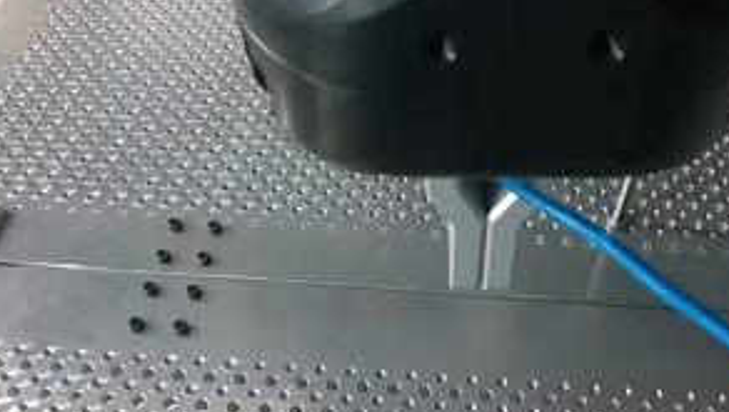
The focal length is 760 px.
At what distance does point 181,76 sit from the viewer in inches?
28.09

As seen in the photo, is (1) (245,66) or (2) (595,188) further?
(1) (245,66)

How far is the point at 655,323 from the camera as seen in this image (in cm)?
51.2

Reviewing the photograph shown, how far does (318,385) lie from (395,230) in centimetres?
14.1

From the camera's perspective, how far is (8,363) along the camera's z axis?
1.689 feet

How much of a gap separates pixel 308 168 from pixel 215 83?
143 mm

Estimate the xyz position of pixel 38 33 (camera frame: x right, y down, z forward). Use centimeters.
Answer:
(-31.0, -16.4, 76.2)

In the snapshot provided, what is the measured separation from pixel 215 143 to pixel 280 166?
0.062 metres

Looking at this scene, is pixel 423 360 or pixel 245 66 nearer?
pixel 423 360

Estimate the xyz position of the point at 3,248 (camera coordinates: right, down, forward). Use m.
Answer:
(-0.264, 0.032, 0.582)

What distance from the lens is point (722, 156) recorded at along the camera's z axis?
24.40 inches

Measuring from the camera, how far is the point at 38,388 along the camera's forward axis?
50.1 centimetres

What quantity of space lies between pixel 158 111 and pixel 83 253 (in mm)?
161

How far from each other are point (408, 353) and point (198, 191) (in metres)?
0.224

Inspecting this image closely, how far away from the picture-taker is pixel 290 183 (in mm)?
618

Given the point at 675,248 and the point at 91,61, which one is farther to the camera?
the point at 91,61

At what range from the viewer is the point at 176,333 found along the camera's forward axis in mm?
524

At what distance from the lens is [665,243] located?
1.834 ft

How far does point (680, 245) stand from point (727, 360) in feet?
0.328

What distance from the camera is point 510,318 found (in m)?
0.520

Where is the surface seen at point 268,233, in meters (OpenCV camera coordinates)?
(-0.073, 0.021, 0.582)

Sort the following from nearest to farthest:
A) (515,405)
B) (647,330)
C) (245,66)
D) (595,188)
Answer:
(515,405) → (647,330) → (595,188) → (245,66)

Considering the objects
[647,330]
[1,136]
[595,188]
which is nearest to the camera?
[647,330]
